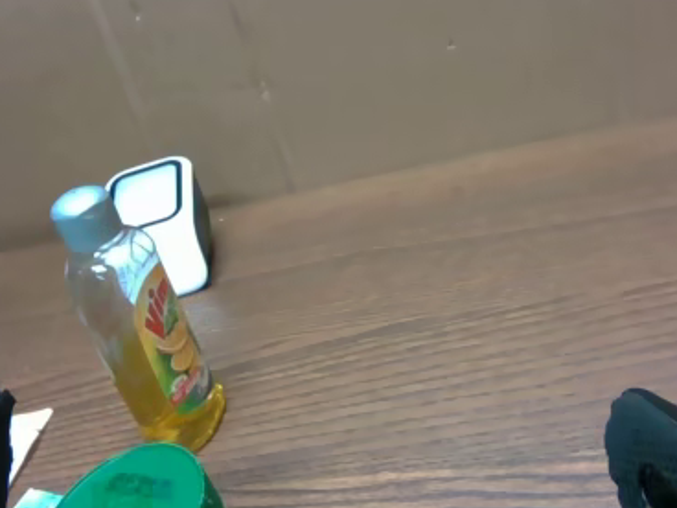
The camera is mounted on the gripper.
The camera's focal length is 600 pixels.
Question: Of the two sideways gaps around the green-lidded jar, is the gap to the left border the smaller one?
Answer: yes

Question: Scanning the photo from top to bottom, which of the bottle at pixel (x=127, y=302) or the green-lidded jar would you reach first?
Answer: the bottle

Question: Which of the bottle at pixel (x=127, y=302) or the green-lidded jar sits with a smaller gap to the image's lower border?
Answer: the green-lidded jar

